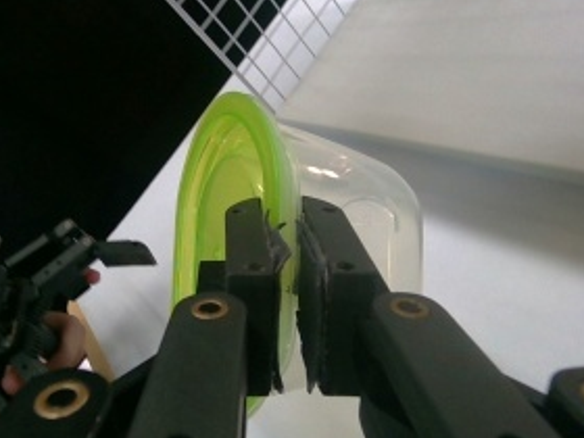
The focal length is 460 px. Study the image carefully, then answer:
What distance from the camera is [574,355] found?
204mm

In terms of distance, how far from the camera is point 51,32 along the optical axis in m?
1.048

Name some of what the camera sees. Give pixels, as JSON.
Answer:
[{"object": "green bowl", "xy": [217, 182]}]

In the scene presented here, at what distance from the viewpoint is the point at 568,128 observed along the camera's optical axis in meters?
0.242

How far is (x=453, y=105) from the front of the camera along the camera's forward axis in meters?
0.292

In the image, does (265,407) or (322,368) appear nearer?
(322,368)

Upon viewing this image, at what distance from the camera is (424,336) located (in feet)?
0.220

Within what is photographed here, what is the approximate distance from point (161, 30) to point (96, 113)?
290 millimetres

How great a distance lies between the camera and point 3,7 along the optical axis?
0.968 meters

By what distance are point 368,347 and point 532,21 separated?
291 mm

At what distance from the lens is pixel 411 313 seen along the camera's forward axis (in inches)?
2.87

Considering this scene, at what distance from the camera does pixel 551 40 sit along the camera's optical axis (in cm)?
27.5

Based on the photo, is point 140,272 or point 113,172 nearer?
point 140,272

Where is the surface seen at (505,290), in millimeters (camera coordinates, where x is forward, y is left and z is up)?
(233, -103, -35)

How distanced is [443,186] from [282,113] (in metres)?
0.169

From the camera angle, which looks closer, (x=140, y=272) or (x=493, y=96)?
(x=493, y=96)

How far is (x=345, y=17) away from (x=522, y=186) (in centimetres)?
24.9

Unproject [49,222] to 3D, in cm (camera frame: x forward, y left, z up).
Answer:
(115.0, 65.2, -0.9)
